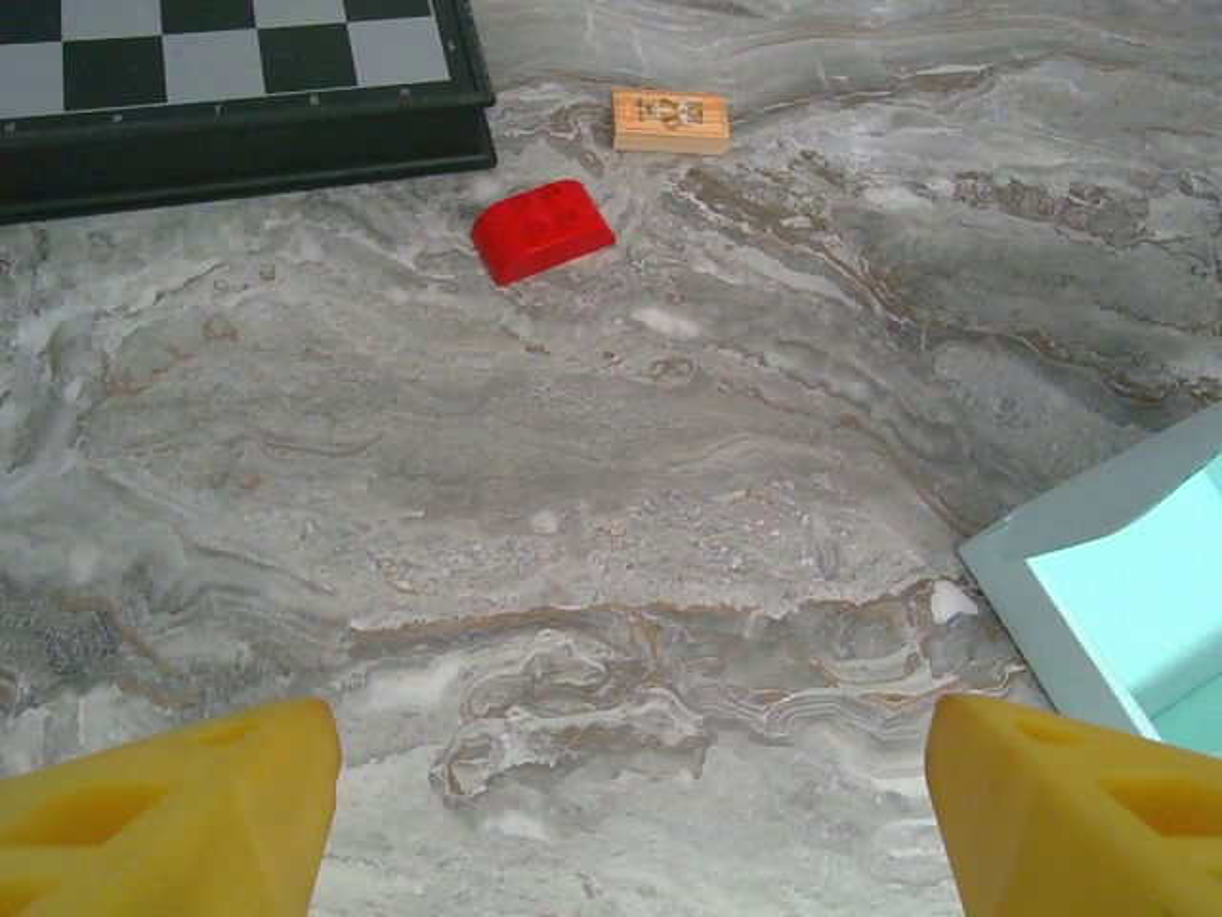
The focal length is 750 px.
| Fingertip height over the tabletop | 8.1 inches. |
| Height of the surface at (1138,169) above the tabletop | 0.0 inches. |
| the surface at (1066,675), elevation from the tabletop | 0.9 inches. |
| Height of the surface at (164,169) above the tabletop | 0.7 inches. |
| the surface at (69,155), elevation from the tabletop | 1.3 inches. |
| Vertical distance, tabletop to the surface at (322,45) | 1.6 inches. |
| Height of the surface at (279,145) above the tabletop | 1.0 inches. |
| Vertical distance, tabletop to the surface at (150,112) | 1.6 inches. |
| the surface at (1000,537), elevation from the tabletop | 1.4 inches. |
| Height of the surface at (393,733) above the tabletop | 0.0 inches. |
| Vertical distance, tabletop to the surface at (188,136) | 1.4 inches. |
